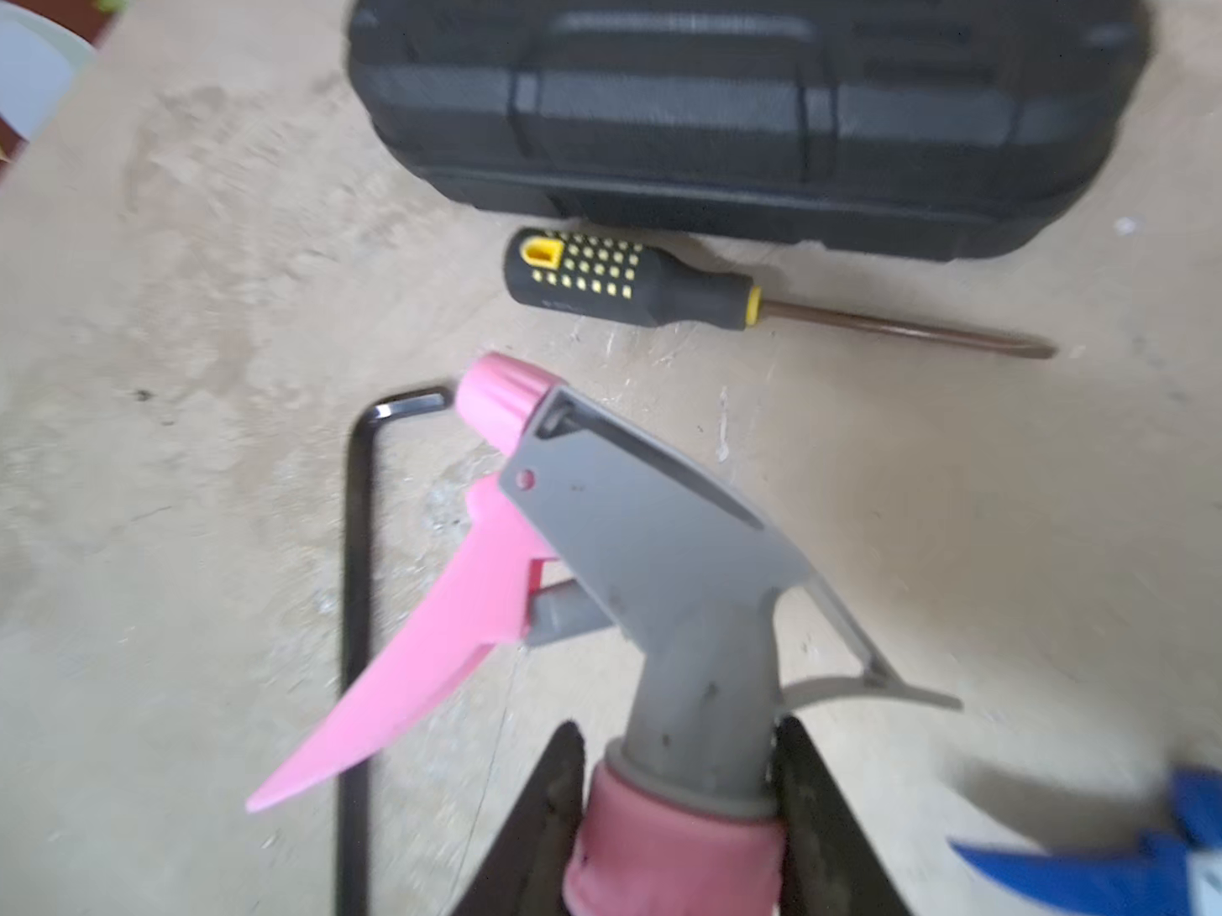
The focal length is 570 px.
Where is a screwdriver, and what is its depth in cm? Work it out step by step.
Location: (594, 275)
Endpoints: (504, 259), (1048, 358)
Span in the image = sqrt((1048 - 504)^2 + (358 - 259)^2) = 553 px
True span ≈ 19.1 cm
Depth = focal length * true span / span in the image = 570 * 19.1 / 553 = 19.7 cm
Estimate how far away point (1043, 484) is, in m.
0.18
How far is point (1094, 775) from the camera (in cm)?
15.8
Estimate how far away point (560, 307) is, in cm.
21.2
